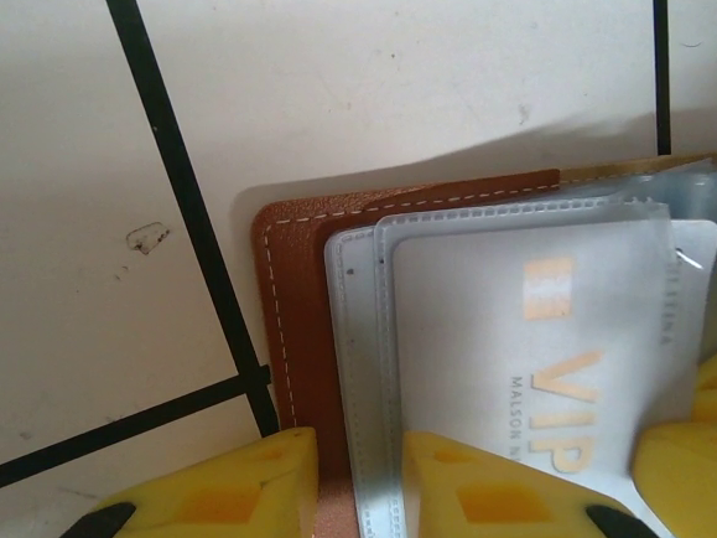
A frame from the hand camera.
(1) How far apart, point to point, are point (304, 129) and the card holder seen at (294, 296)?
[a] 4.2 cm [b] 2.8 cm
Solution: b
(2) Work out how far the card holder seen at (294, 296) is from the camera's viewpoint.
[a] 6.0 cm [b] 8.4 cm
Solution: b
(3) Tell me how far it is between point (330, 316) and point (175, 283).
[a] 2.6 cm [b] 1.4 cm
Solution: a
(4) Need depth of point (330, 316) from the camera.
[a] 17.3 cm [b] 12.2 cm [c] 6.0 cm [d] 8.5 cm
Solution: d
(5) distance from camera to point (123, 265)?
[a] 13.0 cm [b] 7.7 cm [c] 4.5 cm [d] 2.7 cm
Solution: b
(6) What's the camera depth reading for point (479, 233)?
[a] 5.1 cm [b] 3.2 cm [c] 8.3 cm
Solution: c
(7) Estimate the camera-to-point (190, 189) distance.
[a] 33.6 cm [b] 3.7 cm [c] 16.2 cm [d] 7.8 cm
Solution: d
